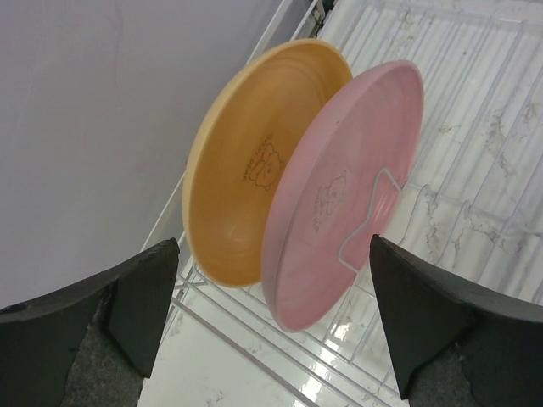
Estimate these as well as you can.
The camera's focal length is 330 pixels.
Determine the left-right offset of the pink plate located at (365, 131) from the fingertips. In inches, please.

2.5 in right

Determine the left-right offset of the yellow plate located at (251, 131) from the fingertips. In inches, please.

0.6 in left

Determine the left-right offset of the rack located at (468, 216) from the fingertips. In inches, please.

7.2 in right

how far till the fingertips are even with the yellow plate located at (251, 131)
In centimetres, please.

about 11.3 cm

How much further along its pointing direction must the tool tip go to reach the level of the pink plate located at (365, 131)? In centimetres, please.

about 10.8 cm

